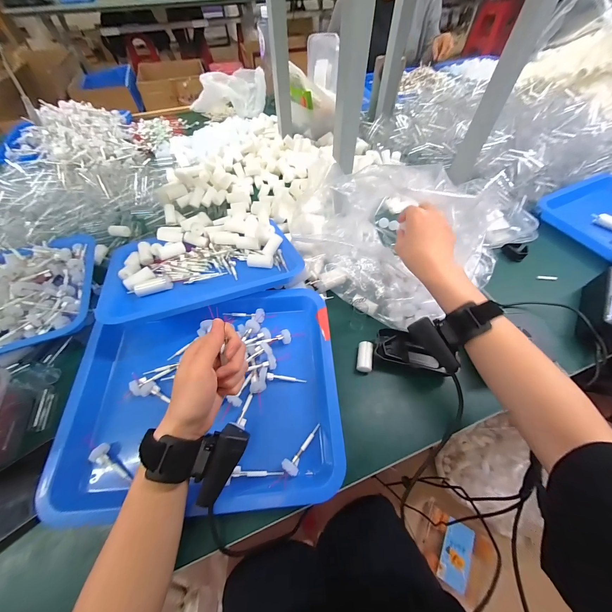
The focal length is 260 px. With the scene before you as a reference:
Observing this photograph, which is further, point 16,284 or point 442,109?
point 442,109

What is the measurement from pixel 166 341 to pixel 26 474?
0.687 ft

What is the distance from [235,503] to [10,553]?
9.36 inches

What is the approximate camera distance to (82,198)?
0.551 meters

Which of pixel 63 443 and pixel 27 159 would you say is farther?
pixel 27 159

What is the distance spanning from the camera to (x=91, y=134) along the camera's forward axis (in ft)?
2.178

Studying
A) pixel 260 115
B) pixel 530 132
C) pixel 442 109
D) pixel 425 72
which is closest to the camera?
pixel 530 132

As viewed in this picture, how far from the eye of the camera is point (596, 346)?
0.369 meters

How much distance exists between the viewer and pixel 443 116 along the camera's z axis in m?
0.649

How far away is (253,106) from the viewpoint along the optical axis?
2.608 ft

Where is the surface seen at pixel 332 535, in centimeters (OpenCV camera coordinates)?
(4.8, 41.1, 46.4)

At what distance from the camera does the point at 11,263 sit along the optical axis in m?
0.412

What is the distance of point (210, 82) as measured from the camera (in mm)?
720

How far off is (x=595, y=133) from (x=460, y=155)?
14.69 inches

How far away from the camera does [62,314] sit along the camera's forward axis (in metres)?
0.394

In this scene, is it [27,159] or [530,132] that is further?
[27,159]

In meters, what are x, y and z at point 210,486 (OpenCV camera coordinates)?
(-0.093, 0.176, 0.252)

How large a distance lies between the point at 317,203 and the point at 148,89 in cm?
212.9

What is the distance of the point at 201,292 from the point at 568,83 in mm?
1167

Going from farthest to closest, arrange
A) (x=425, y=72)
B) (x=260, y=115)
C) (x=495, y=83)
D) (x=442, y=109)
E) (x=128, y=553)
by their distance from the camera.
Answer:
(x=425, y=72) > (x=260, y=115) > (x=442, y=109) > (x=495, y=83) > (x=128, y=553)

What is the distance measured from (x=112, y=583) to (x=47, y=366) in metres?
0.305

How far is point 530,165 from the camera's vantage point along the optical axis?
0.573 meters

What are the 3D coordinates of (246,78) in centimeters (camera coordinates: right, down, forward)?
(-20.5, -77.7, 88.4)
